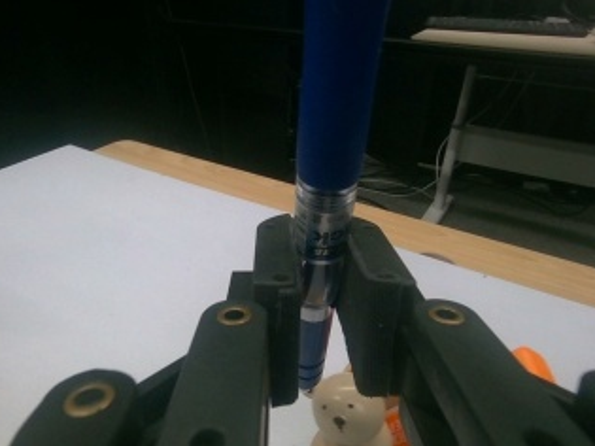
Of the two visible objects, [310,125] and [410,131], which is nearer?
[310,125]

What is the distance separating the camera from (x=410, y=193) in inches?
76.33

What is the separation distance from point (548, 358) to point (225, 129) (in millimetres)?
1410

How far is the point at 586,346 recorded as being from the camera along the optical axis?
0.317m

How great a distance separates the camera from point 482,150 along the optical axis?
1.658m

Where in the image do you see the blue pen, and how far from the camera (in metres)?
(333, 138), 0.062 metres

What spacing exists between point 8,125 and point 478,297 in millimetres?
1051

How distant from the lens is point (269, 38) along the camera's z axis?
3.895 feet

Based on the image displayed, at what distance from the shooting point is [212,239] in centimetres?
41.5

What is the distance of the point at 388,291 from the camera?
0.219ft

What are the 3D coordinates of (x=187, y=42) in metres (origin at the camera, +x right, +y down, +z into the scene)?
(-0.371, -0.609, 1.359)

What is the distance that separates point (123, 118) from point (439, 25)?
1.015 m

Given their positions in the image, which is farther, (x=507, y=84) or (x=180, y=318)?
(x=507, y=84)

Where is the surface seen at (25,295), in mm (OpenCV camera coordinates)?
(-230, 62, 330)

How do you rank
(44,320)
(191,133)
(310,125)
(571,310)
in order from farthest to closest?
(191,133) > (571,310) > (44,320) > (310,125)

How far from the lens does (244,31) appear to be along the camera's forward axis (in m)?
1.208

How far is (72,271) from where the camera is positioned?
362mm

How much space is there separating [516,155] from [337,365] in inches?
62.65
